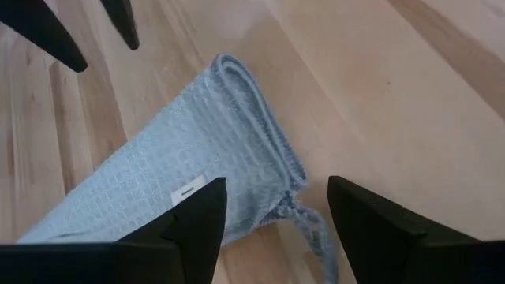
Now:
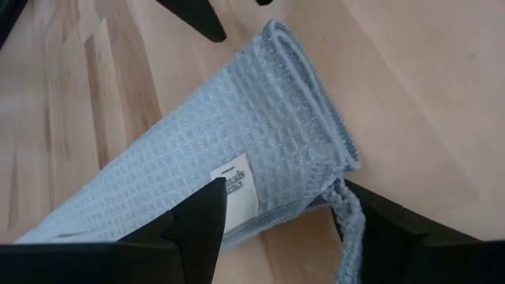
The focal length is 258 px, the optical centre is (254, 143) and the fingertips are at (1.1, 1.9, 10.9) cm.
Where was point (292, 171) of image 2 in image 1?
[245, 191]
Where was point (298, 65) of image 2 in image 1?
[248, 92]
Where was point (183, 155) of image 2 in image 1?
[146, 177]
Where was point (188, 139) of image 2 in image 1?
[150, 162]
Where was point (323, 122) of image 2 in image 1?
[268, 147]
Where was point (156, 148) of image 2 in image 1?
[120, 173]
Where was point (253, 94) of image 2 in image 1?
[207, 120]
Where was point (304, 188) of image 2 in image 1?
[256, 207]
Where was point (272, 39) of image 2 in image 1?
[219, 73]
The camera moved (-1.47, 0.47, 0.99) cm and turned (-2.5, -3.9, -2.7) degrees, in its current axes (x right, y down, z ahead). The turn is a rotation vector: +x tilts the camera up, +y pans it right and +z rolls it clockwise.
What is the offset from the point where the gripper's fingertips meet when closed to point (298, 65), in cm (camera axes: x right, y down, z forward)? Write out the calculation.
In image 1: (248, 92)
Lens distortion: small
With the camera's turn undone = (248, 92) rotated by (2.5, 3.9, 2.7) degrees = (268, 80)
Shift in x = 268 − 298 = -30 px
Pixels from centre = 268 − 254 = 14 px
Depth = (focal length × move right − pixels from centre × move ahead) ÷ shift = (258 × (-1.47) − 14 × 0.99) ÷ (-30) = (-379.26 − 13.86) ÷ (-30) = -393.12 ÷ (-30) = 13.1 cm
Right of the camera = (x − centre x) × depth ÷ focal length = (298 − 254) × 13.1 ÷ 258 = 2.2 cm
Down from the camera = (y − centre y) × depth ÷ focal length = (65 − 143) × 13.1 ÷ 258 = -4.0 cm
From the fingertips = (right, down, depth) − fingertips = (2.2, -4.0, 13.1) − (1.1, 1.9, 10.9) = (1.1, -5.9, 2.2) cm
Would closing now pinch that exact spot? no
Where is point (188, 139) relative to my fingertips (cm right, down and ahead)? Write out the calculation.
In image 1: (150, 162)
Lens distortion: small, but the shift is too small to rely on once the turn is undone
Depth by eye ≈ 14.8 cm
Right of the camera = (x − centre x) × depth ÷ focal length = (188 − 254) × 14.8 ÷ 258 = -3.8 cm
Down from the camera = (y − centre y) × depth ÷ focal length = (139 − 143) × 14.8 ÷ 258 = -0.2 cm
From the fingertips = (right, down, depth) − fingertips = (-3.8, -0.2, 14.8) − (1.1, 1.9, 10.9) = (-4.9, -2.1, 3.9) cm
Would closing now pinch that exact spot? no
